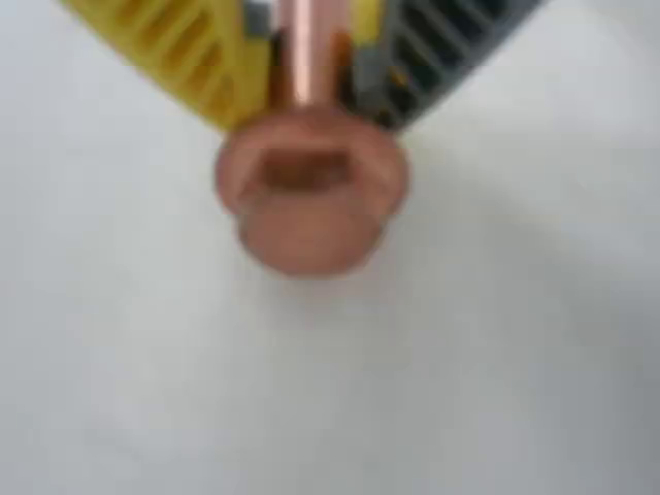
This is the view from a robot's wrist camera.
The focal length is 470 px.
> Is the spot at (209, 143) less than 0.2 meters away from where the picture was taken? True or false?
True.
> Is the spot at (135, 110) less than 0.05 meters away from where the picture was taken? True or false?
False.
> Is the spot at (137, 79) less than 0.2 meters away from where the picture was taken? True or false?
True.
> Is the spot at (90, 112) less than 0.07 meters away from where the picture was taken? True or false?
False.
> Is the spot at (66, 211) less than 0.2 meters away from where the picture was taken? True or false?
True.
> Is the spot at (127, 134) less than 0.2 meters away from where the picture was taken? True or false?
True.
